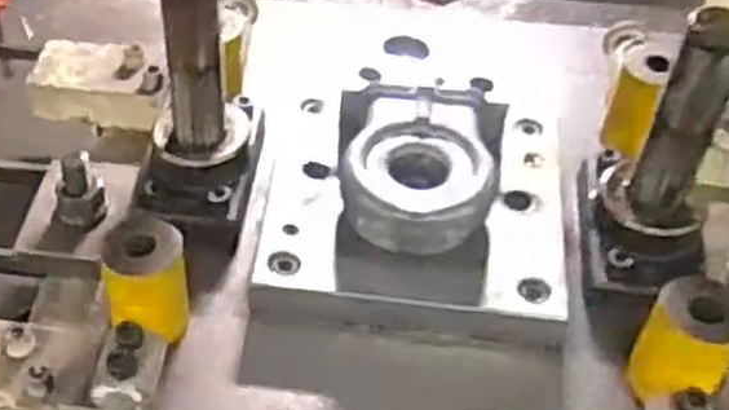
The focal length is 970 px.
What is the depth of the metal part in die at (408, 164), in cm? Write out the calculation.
Edge pixels: (421, 92), (421, 256)
Actual size ≈ 11.2 cm
Size in pixels = 256 - 92 = 164 px
Depth = focal length · actual size / size in pixels = 970 · 11.2 / 164 = 66.2 cm
